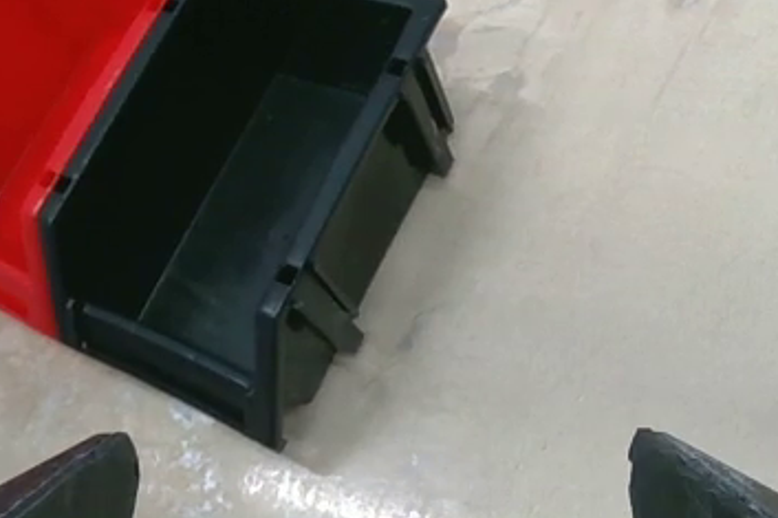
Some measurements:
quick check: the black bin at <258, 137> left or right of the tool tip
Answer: left
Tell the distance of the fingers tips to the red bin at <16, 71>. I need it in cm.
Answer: 38.3
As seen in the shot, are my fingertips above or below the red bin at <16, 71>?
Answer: below
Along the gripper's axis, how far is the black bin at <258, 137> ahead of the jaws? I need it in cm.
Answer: 27.0
